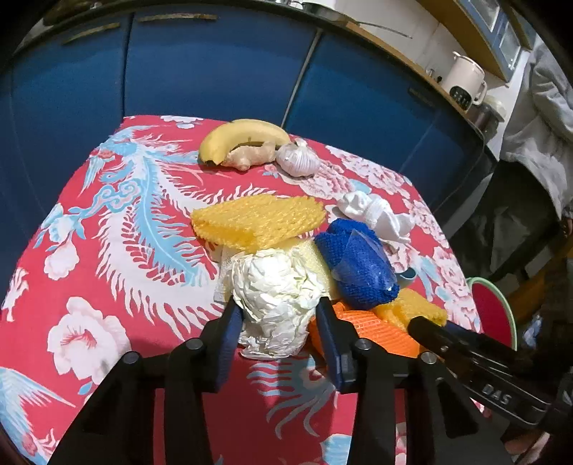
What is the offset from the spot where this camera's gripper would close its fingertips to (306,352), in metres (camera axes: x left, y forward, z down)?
(-0.017, 0.009, 0.039)

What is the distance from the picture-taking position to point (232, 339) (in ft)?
0.304

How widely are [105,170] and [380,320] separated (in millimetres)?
301

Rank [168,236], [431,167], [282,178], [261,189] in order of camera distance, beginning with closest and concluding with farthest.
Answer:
[168,236]
[261,189]
[282,178]
[431,167]

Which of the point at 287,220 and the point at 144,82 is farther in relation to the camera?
the point at 144,82

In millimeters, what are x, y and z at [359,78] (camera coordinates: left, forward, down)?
(-184, 393, -397)

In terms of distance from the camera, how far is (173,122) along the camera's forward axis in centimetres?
28.2

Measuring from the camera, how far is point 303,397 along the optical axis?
0.388 ft

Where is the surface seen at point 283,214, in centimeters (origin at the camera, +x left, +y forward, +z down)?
(-0.1, 14.8, -2.0)

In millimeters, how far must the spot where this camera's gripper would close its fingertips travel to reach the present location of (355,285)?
49

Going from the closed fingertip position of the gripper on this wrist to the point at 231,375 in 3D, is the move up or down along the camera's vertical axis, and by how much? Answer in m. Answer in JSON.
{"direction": "down", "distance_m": 0.045}

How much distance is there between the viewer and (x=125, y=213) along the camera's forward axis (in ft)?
0.524

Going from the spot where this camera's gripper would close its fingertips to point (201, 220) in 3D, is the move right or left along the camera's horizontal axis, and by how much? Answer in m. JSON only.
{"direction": "left", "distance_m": 0.060}

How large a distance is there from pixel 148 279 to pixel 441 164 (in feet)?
3.240

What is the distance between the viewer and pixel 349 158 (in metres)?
0.369

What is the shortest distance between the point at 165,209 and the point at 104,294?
0.093 metres

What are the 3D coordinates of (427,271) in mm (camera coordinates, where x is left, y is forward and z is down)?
(-186, 240, 34)

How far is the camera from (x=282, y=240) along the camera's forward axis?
0.138 m

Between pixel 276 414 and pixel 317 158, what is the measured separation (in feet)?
0.863

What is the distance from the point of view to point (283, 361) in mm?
131

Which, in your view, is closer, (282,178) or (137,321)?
(137,321)

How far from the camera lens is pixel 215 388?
0.206 ft

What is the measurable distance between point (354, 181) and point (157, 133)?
30.1 centimetres

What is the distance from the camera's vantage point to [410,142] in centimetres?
58.1

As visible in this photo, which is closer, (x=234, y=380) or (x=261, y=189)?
(x=234, y=380)

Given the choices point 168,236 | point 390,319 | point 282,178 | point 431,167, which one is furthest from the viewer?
point 431,167

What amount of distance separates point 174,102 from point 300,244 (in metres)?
0.429
